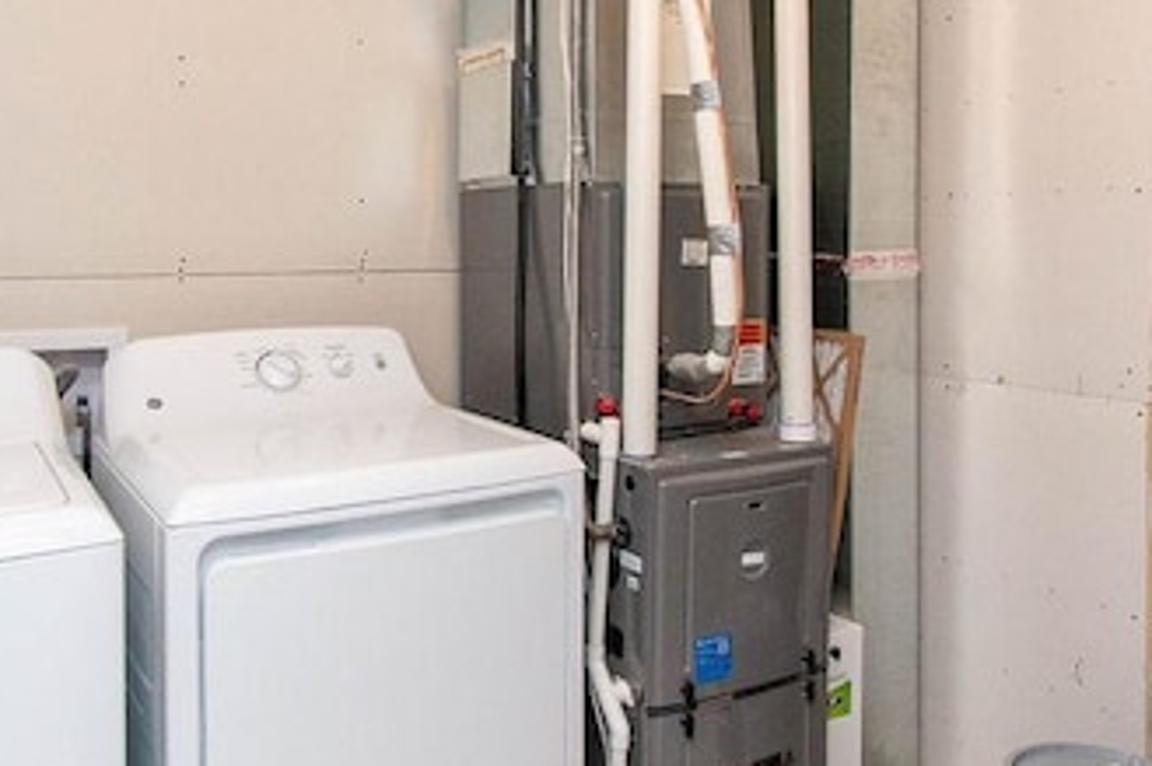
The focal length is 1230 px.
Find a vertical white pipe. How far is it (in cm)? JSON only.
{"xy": [642, 43], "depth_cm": 178.0}
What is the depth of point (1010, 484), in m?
2.046
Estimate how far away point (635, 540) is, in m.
1.763
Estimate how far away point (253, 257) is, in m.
2.110
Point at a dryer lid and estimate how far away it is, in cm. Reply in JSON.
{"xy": [330, 463], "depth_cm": 153.2}
